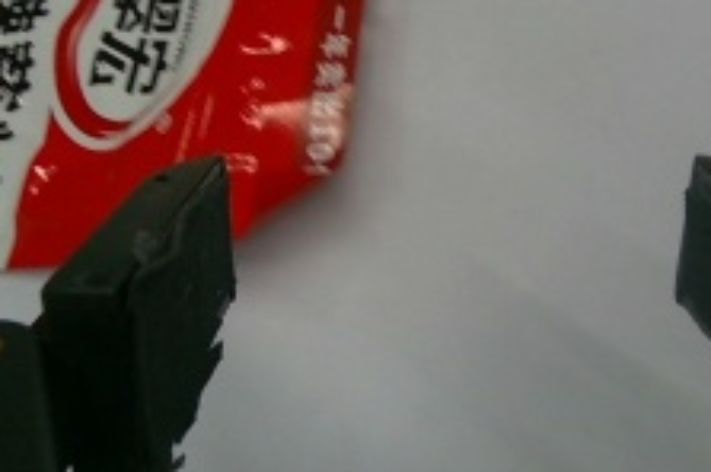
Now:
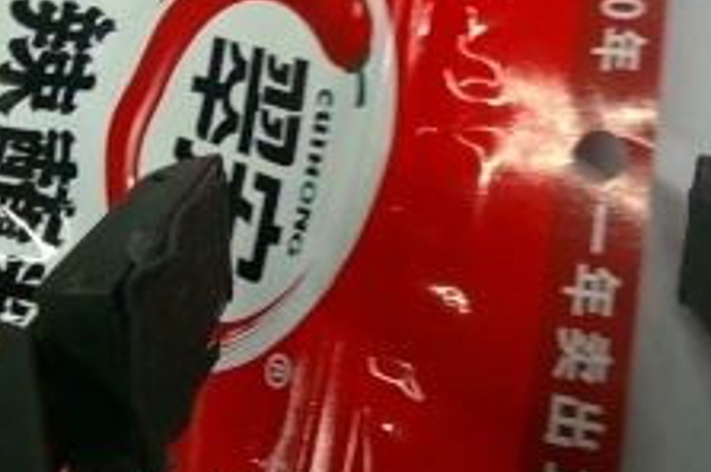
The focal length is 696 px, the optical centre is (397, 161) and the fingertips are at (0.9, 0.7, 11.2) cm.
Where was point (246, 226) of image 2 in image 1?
[145, 68]
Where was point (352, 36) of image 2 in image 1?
out of view
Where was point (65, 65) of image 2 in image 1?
[27, 6]
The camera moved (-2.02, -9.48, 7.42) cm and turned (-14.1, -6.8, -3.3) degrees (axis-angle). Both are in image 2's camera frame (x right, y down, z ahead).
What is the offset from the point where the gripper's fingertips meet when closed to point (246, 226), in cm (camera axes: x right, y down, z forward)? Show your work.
In image 1: (145, 68)
Lens distortion: small
Corrected for the turn = (145, 68) rotated by (14.1, 6.8, 3.3) degrees = (233, -122)
Shift in y = -122 - 226 = -348 px
Pixels from centre = -122 - 161 = -283 px
Depth = (focal length * move down - pixels from centre * move ahead) / shift = (696 * (-9.48) - (-283) * 7.42) / (-348) = (-6598.08 - (-2099.86)) / (-348) = -4498.22 / (-348) = 12.9 cm
Right of the camera = (x - centre x) * depth / focal length = (246 - 397) * 12.9 / 696 = -2.8 cm
Down from the camera = (y - centre y) * depth / focal length = (226 - 161) * 12.9 / 696 = 1.2 cm
Offset = (right, down, depth) - fingertips = (-2.8, 1.2, 12.9) - (0.9, 0.7, 11.2) = (-3.7, 0.5, 1.7) cm
If I closed now, would that point be between the fingertips? maybe
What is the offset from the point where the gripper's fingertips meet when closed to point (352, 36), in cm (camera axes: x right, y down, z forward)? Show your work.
In image 1: out of view, so can't triangulate
Depth ≈ 12.8 cm
Right of the camera = (x - centre x) * depth / focal length = (352 - 397) * 12.8 / 696 = -0.8 cm
Down from the camera = (y - centre y) * depth / focal length = (36 - 161) * 12.8 / 696 = -2.3 cm
Offset = (right, down, depth) - fingertips = (-0.8, -2.3, 12.8) - (0.9, 0.7, 11.2) = (-1.7, -3.0, 1.6) cm
If I closed now, would that point be between the fingertips? no
